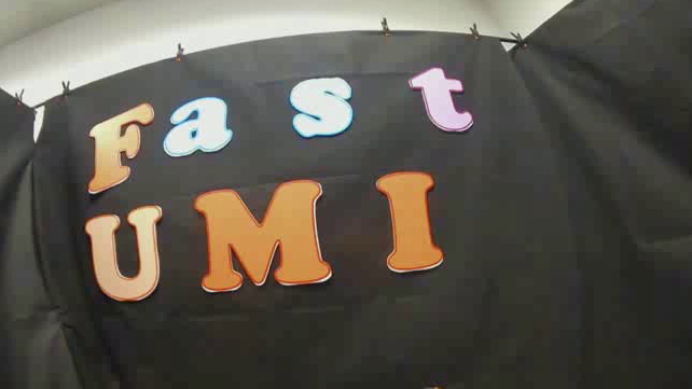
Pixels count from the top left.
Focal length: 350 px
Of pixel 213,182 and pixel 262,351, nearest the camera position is pixel 262,351.
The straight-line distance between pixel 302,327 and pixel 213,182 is 0.600 metres.
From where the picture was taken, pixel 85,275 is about 1.010 metres away.
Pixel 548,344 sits 0.948 metres from the camera.
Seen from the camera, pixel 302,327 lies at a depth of 0.963 metres.
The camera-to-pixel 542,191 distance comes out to 1.162 metres.
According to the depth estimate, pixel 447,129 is 1.256 metres from the camera.
